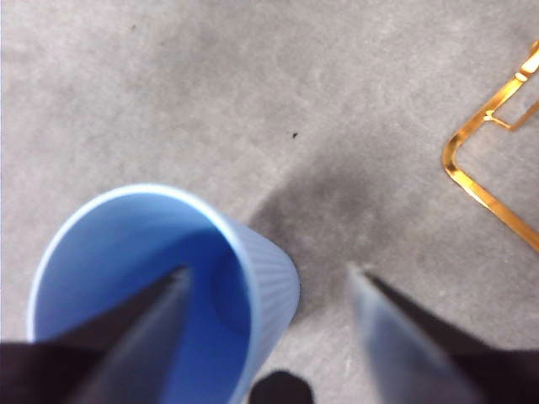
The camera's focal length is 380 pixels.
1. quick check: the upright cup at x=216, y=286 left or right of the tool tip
Left
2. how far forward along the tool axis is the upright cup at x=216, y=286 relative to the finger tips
2.9 in
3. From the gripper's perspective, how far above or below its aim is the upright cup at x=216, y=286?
Down by 2.2 in
